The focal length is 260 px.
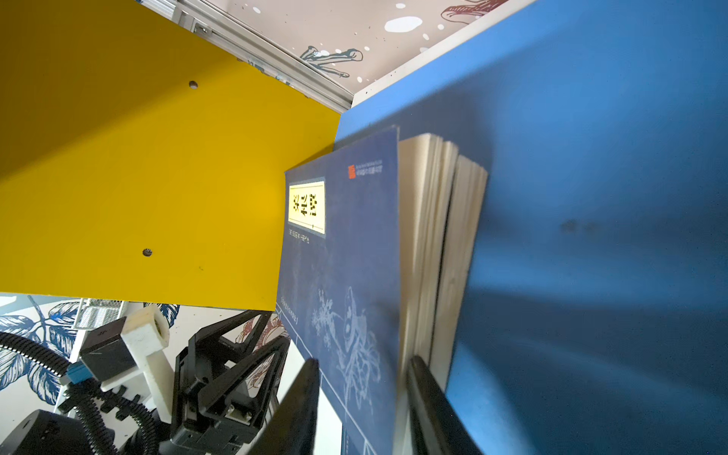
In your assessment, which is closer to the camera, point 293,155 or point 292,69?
point 293,155

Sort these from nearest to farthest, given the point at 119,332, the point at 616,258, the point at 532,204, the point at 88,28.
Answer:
the point at 616,258
the point at 532,204
the point at 88,28
the point at 119,332

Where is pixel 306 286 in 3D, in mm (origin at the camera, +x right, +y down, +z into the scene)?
(-39, 41, 177)

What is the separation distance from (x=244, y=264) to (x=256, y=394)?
125 mm

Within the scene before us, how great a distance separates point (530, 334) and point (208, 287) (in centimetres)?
23.2

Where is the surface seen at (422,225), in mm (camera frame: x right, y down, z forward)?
(21, 1, 91)

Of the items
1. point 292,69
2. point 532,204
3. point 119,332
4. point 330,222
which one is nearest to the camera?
point 532,204

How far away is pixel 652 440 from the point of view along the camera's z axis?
6.2 cm

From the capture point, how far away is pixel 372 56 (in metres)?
0.50

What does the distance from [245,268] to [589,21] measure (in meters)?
0.26

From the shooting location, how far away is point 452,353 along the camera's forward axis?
4.29 inches

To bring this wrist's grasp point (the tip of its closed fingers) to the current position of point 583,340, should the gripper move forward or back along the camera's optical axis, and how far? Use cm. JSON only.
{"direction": "back", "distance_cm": 1.8}

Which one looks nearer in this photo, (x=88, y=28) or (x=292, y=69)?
(x=88, y=28)

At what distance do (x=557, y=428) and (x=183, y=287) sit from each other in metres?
0.24

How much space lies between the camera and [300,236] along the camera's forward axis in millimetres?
197

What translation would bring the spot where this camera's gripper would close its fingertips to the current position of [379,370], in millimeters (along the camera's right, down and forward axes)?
(7, 2, 3)

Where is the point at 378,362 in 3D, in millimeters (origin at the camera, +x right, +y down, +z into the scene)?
(6, 50, 98)

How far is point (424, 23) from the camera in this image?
1.300 feet

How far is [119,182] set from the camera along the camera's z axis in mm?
184

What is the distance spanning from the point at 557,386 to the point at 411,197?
72 millimetres

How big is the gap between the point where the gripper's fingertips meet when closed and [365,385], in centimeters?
1.5

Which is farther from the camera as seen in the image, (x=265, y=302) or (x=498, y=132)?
(x=265, y=302)

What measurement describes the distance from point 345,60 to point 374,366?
1.888 ft

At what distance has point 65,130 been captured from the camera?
0.17m

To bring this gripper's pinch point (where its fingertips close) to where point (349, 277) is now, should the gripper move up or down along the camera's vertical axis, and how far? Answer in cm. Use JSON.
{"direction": "up", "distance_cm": 2.6}

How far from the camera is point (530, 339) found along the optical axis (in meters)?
0.09

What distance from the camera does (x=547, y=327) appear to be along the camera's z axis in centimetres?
8.4
